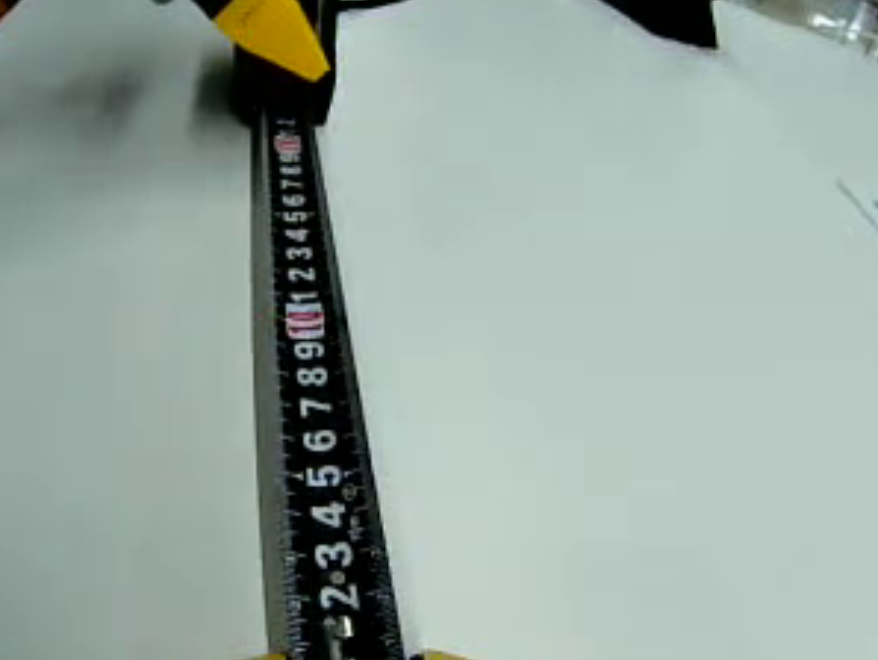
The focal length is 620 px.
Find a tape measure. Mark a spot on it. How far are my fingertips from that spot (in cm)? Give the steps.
Where the fingertips would meet: pixel (374, 636), depth ≈ 12.5 cm
Tape measure: pixel (343, 646), depth ≈ 11.3 cm
Forward = object depth - fingertip depth = 11.3 - 12.5 = -1.2 cm
Right of the fingertips ≈ -0.6 cm
Down from the fingertips ≈ -0.4 cm
Straight-line distance = sqrt(forward^2 + right^2 + down^2) = sqrt((-1.2)^2 + (-0.6)^2 + (-0.4)^2) = 1.4 cm
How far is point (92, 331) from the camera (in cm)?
18.7
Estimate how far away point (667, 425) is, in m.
0.178
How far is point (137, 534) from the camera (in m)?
0.145
